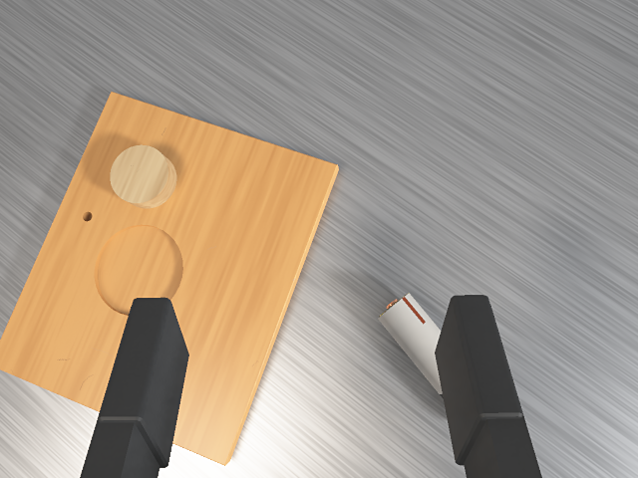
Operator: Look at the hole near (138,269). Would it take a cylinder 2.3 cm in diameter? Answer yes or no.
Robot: yes
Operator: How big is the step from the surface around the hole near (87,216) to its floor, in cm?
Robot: 0.5 cm
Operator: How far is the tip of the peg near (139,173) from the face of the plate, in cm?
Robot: 1.1 cm
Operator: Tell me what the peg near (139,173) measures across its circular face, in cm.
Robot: 2.9 cm
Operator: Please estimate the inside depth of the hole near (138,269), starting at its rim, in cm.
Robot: 0.3 cm
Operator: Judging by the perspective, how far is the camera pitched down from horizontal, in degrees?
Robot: 79 deg
